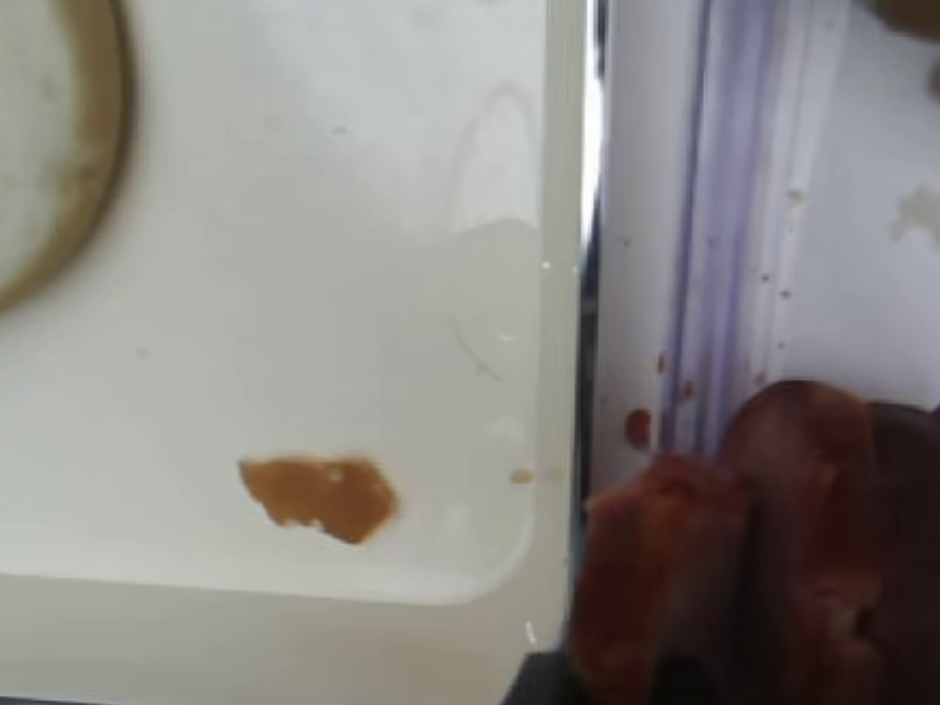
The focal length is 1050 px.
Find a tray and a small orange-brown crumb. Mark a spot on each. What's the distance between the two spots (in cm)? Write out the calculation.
Tray: pixel (353, 224), depth ~ 16.1 cm
Small orange-brown crumb: pixel (319, 497), depth ~ 17.9 cm
Difference across the image ~ 4.4 cm
Depth difference = 17.9 - 16.1 = 1.8 cm
Straight-line distance = sqrt(difference across the image**2 + depth difference**2) = sqrt(4.4**2 + 1.8**2) = 4.8 cm
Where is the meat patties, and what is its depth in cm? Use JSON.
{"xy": [902, 615], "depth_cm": 11.9}
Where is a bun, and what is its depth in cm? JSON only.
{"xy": [22, 162], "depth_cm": 14.7}
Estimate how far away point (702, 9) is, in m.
0.15
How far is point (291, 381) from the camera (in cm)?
17.1
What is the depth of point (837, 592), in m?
0.12
